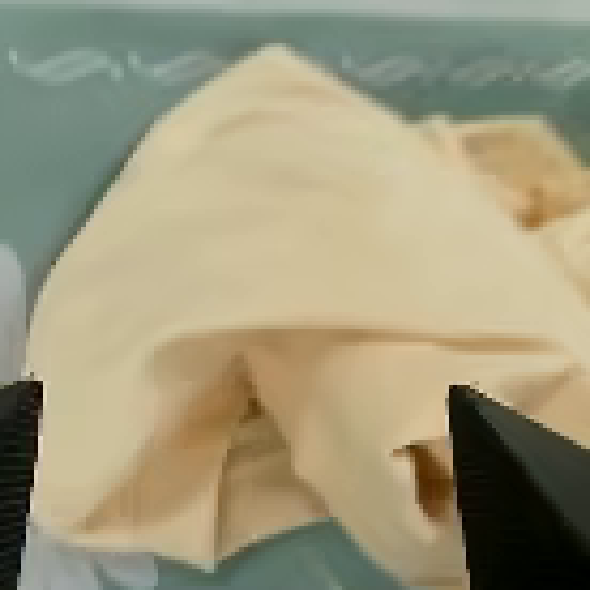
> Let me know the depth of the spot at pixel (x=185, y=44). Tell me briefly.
Around 12.0in.
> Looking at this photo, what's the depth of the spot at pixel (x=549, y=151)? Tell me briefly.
Somewhere near 13.9in.
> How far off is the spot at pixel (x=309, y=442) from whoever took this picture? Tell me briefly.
About 11.8in.
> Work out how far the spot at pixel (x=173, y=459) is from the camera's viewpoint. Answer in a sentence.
It's 12.1in away.
